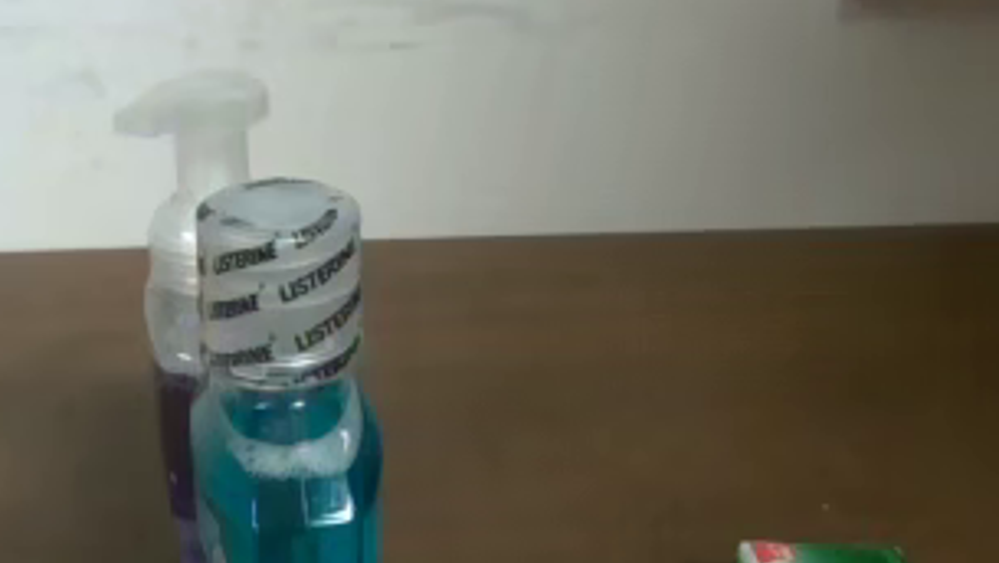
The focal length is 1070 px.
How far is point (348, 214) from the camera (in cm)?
19.9
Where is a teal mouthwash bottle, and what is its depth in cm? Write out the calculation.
Pixel: (283, 420)
Endpoints: (207, 548), (375, 548)
Span in the image = 375 - 207 = 168 px
Actual span ≈ 3.4 cm
Depth = focal length * actual span / span in the image = 1070 * 3.4 / 168 = 21.7 cm
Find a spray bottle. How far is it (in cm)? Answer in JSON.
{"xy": [204, 106], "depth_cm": 54.6}
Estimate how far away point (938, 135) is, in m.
0.654
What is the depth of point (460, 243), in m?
0.636
